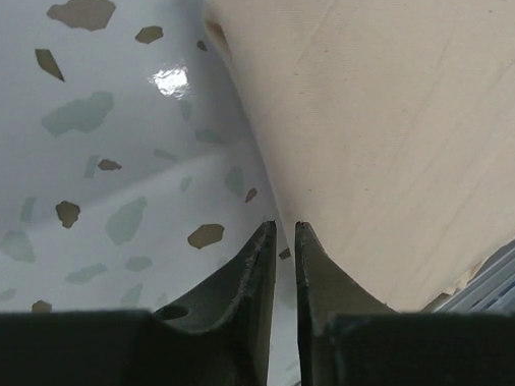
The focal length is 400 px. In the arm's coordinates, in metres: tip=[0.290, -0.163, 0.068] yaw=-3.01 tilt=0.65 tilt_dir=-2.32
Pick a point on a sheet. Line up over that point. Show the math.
Sheet: at (435, 116)
Spot straight below the gripper: (229, 165)
Offset right in the image ~ 0.079 m
Offset up in the image ~ 0.028 m
Image right, in the arm's axes = (cos(yaw), sin(yaw)) = (cos(-3.01), sin(-3.01)) = (-0.991, -0.131)
Image up, in the arm's axes = (-sin(yaw), cos(yaw)) = (0.131, -0.991)
Move = offset right * image right + offset up * image up = 0.079 * (-0.991, -0.131) + 0.028 * (0.131, -0.991) = (-0.075, -0.038) m
Target = tip + move = (0.290, -0.163) + (-0.075, -0.038) = (0.215, -0.201) m
Distance to move = sqrt((-0.075)**2 + (-0.038)**2) = 0.084 m
Lined up before moving (within 0.02 m)? 0.084 >= 0.02, so no
